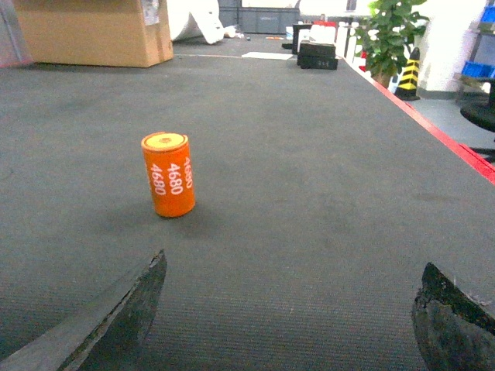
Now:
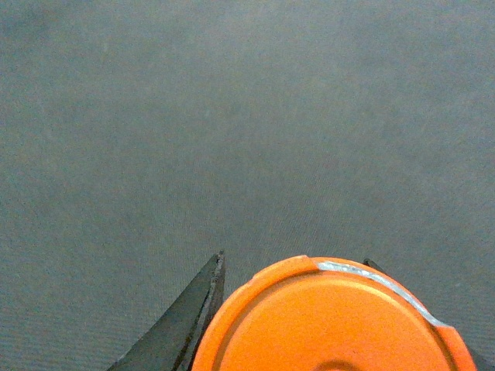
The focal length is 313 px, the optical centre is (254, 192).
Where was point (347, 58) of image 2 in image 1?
[265, 116]
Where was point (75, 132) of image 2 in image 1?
[91, 140]
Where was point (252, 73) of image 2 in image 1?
[204, 121]
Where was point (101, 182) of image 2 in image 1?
[104, 156]
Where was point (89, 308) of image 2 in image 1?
[90, 194]
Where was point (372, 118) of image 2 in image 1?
[270, 137]
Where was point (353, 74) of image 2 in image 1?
[266, 121]
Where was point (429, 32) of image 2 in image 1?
[321, 107]
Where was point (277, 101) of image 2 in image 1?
[215, 130]
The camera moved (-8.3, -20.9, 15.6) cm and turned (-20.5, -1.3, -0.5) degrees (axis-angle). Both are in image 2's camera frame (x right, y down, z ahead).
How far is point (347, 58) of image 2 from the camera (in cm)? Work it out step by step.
Match in image 1: (265, 116)
Lens distortion: small
Corrected for the turn = (265, 116) rotated by (20.5, 1.3, 0.5) degrees = (276, -20)
Parallax in y = -20 - 58 = -78 px
Pixels from centre = -20 - 192 = -212 px
Depth = (focal length * move down - pixels from centre * move ahead) / parallax = (313 * (-20.9) - (-212) * 15.6) / (-78) = (-6541.7 - (-3307.2)) / (-78) = -3234.5 / (-78) = 41.5 cm
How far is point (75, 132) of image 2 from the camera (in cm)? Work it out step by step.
Match in image 1: (91, 140)
Lens distortion: small
Corrected for the turn = (91, 140) rotated by (20.5, 1.3, 0.5) degrees = (79, 12)
Parallax in y = 12 - 132 = -120 px
Pixels from centre = 12 - 192 = -180 px
Depth = (focal length * move down - pixels from centre * move ahead) / parallax = (313 * (-20.9) - (-180) * 15.6) / (-120) = (-6541.7 - (-2808)) / (-120) = -3733.7 / (-120) = 31.1 cm
